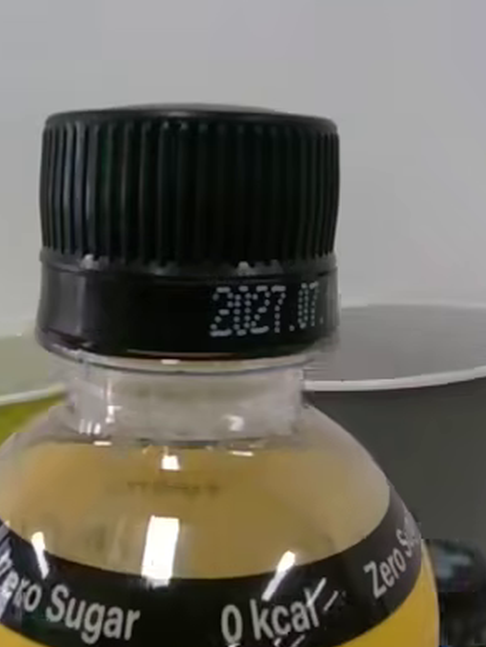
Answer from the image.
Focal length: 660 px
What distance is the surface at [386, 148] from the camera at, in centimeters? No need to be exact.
Close to 46 cm.
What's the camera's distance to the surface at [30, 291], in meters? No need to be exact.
It's roughly 0.50 m from the lens.
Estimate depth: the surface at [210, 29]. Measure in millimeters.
Depth: 449 mm.
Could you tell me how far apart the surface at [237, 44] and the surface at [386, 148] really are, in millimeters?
Approximately 121 mm.
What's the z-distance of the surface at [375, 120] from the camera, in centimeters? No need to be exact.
Roughly 46 cm from the viewpoint.
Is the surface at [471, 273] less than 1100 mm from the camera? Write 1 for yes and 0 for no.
1
